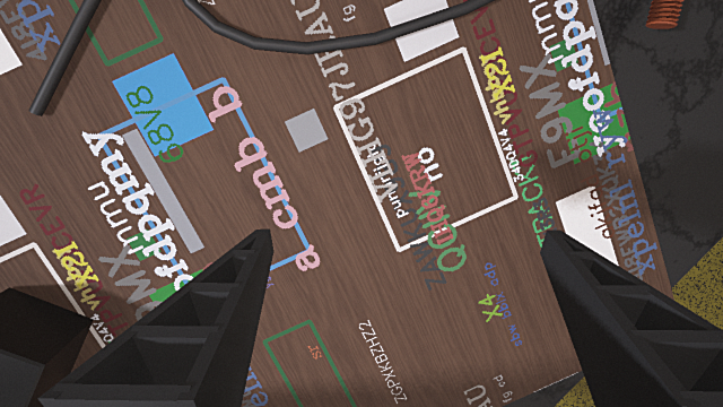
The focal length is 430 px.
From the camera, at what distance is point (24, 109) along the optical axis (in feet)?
0.802

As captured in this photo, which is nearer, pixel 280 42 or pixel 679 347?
pixel 679 347

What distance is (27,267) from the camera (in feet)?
0.868

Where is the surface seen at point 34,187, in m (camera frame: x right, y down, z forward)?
(-0.195, -0.010, 0.254)

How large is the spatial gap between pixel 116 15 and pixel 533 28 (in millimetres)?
243

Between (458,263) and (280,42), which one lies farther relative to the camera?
(458,263)

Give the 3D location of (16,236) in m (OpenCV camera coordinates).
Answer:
(-0.210, 0.020, 0.260)

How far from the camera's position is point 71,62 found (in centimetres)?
24.1

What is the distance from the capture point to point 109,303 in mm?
274

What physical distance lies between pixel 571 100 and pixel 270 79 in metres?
0.189

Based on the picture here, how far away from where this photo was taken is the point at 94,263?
0.268m

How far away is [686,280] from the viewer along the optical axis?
45.42 inches

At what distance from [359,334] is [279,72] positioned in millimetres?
180

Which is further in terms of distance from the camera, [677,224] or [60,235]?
[677,224]

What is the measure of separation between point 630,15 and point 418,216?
181 mm

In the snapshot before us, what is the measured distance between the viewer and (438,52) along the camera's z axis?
10.19 inches

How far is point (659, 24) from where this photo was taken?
0.246 meters
